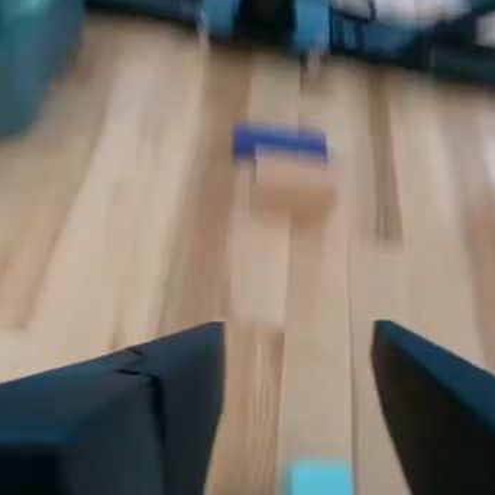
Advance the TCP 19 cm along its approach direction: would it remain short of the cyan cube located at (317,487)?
No

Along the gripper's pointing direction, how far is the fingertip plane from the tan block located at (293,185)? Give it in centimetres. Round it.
24 cm

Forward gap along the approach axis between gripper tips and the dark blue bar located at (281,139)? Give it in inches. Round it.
11 in

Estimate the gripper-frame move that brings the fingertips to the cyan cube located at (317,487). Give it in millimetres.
20 mm right, 128 mm down, 83 mm forward

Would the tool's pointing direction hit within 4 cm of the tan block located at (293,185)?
Yes

